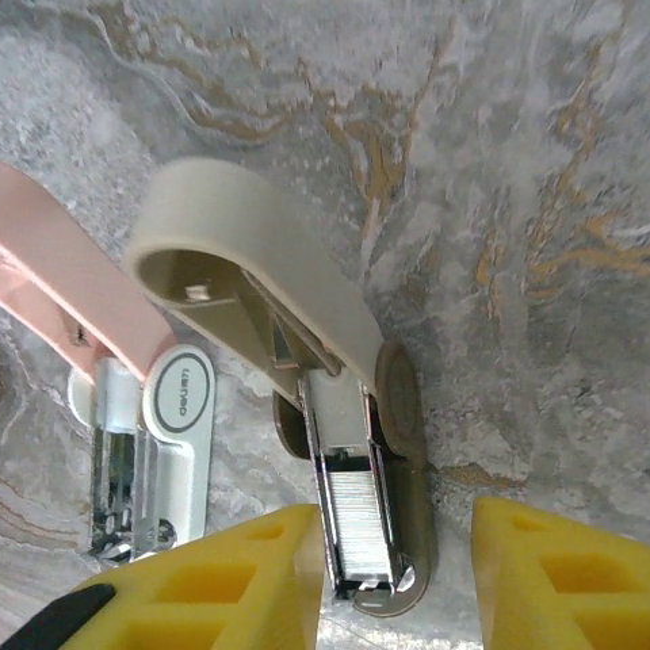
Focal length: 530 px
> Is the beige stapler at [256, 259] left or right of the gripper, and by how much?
1.9 cm left
